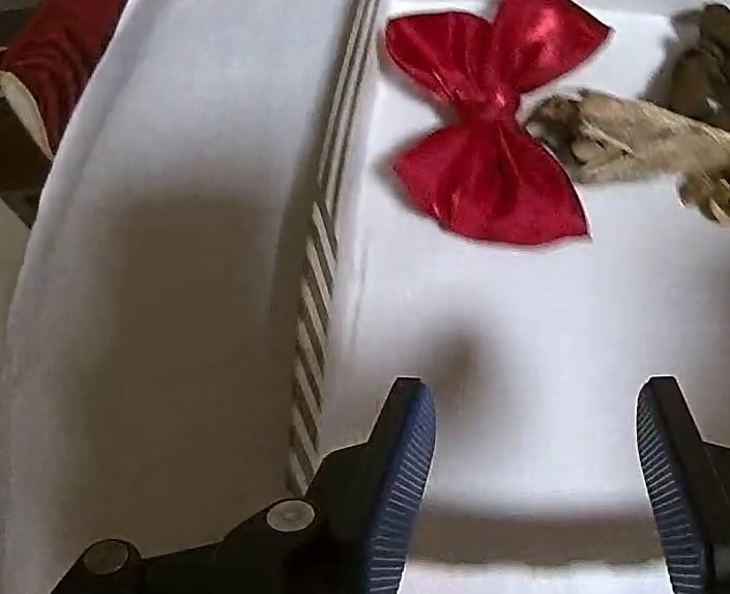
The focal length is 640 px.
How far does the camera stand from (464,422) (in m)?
0.20

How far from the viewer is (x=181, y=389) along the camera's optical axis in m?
0.22

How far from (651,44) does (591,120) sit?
0.265 feet

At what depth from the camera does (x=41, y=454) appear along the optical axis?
0.717 ft

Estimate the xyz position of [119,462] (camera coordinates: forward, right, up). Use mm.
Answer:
(213, -91, -59)

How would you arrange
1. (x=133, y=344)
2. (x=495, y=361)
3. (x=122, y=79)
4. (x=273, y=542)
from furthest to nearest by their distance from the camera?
(x=122, y=79) > (x=133, y=344) > (x=495, y=361) > (x=273, y=542)

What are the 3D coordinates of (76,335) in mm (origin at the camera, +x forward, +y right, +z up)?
(234, -115, -17)

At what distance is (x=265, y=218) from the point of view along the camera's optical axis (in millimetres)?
237

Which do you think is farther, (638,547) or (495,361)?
(495,361)

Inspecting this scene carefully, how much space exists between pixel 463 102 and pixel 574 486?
0.14 m

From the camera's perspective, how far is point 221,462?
20.7cm

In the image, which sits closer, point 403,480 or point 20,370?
point 403,480

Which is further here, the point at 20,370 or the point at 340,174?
the point at 20,370

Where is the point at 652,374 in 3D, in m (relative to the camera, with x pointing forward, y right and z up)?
(0.191, 0.092, -0.027)

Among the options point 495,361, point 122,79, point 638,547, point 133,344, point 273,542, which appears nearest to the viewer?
point 273,542

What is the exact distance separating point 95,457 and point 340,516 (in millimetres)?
164

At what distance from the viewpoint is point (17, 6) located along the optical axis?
1.54 meters

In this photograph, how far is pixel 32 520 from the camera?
8.27 inches

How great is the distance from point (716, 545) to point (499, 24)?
20.7cm

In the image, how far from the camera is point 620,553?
17.3cm

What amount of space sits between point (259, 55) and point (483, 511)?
0.21 m

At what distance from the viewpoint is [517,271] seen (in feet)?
0.69

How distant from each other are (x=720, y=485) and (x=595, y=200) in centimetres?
15.5
